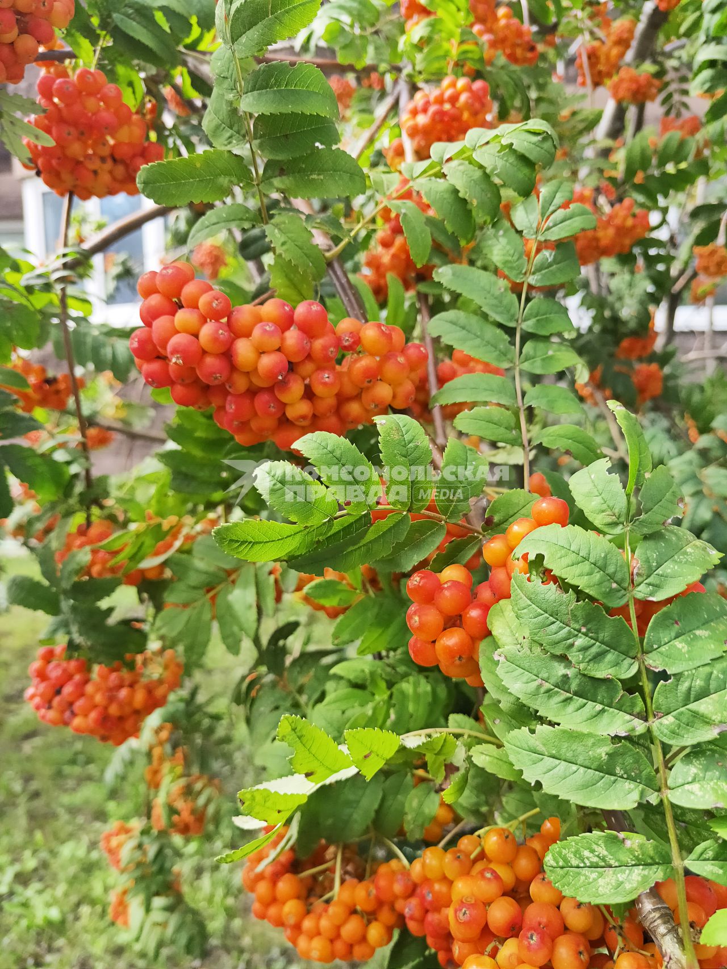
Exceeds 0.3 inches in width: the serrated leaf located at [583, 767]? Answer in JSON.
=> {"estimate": true}
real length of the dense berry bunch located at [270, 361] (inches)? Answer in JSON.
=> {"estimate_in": 4.5}
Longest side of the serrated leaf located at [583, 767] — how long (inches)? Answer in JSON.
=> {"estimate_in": 1.9}
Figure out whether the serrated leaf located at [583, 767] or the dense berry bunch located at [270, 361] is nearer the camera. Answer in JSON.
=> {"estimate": "serrated leaf"}
